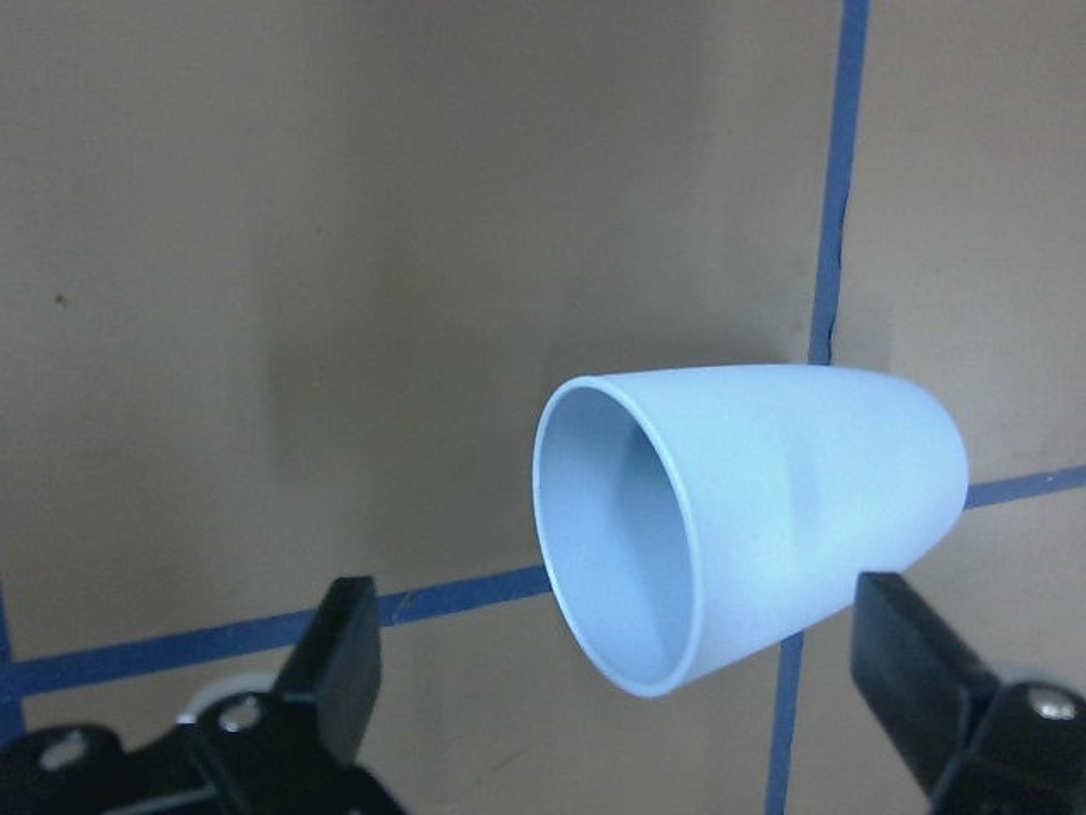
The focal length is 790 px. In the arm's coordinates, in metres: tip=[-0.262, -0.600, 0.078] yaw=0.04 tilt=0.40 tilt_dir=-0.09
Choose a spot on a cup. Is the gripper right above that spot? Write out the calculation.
Cup: at (718, 501)
Spot straight below the gripper: (494, 474)
Error right in the picture ~ 0.026 m
Error up in the picture ~ 0.015 m (measured parallel to the ground, though from here the point appears below the landing spot)
Picture right, in the arm's axes = (cos(yaw), sin(yaw)) = (cos(0.04), sin(0.04)) = (0.999, 0.040)
Picture up, in the arm's axes = (-sin(yaw), cos(yaw)) = (-0.040, 0.999)
Move = error right * picture right + error up * picture up = 0.026 * (0.999, 0.040) + 0.015 * (-0.040, 0.999) = (0.025, 0.016) m
Target = tip + move = (-0.262, -0.600) + (0.025, 0.016) = (-0.237, -0.584) m
Distance to move = sqrt(0.025**2 + 0.016**2) = 0.030 m
Lined up (within 0.02 m)? 0.030 >= 0.02, so no
